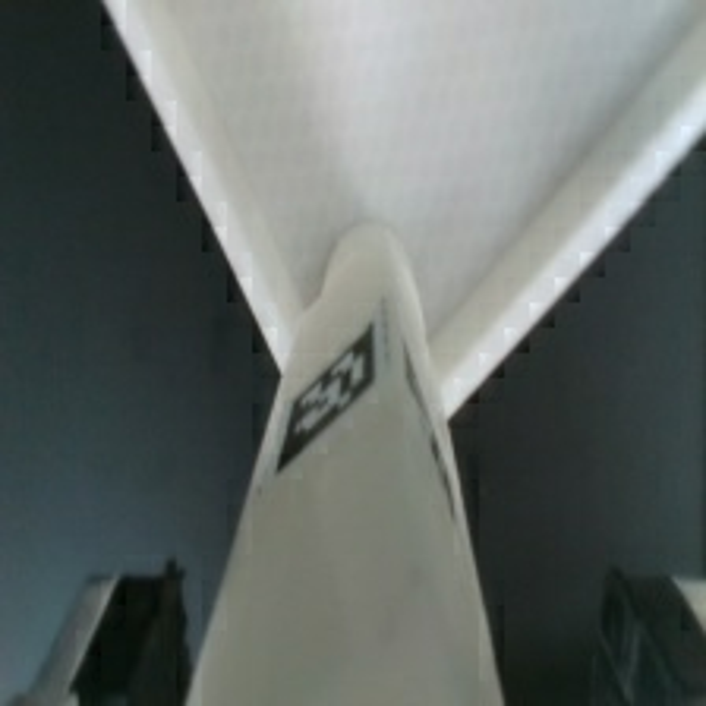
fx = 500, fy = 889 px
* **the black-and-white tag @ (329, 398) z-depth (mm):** 82
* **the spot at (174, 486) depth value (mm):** 191
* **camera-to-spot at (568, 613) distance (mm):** 200
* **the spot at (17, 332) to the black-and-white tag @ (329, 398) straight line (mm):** 155
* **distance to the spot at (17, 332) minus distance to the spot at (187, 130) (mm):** 27
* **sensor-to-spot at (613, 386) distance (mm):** 182
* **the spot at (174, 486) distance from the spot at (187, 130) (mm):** 79
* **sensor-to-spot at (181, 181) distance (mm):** 171
